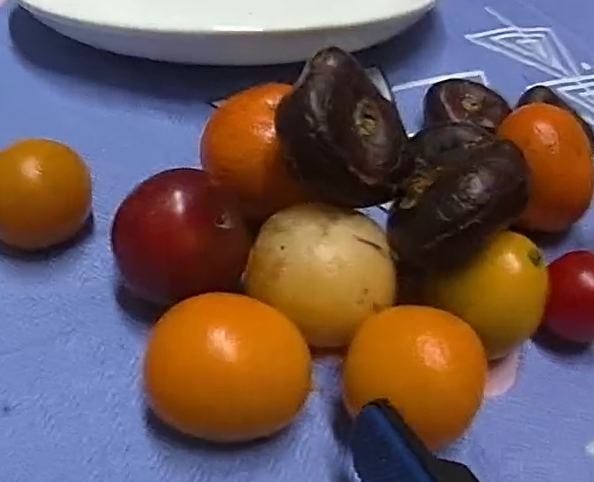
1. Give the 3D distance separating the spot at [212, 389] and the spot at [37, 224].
77 millimeters
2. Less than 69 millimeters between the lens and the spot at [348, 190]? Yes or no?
no
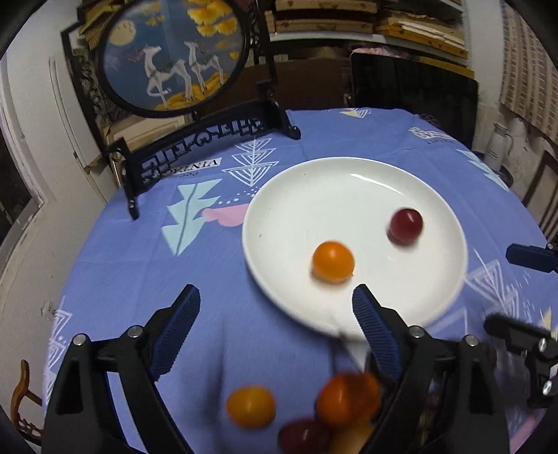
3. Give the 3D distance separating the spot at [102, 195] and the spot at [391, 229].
1523 millimeters
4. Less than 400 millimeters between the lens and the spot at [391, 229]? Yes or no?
yes
